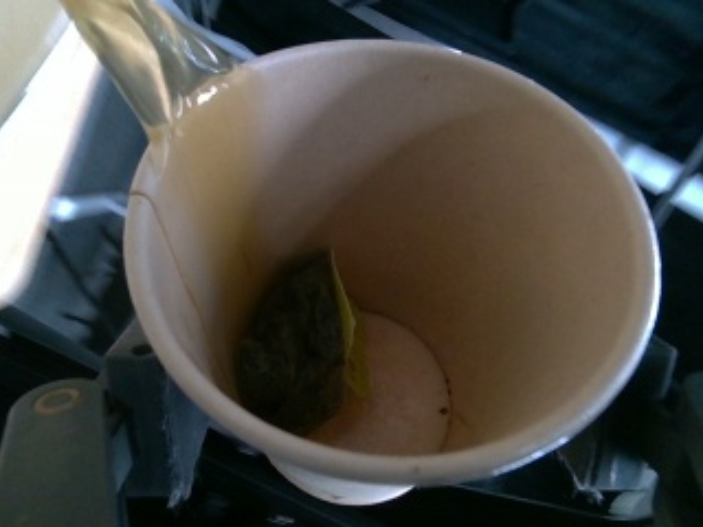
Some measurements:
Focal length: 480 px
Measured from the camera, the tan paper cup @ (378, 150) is 10 centimetres away.
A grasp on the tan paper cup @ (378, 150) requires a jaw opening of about 7 centimetres.
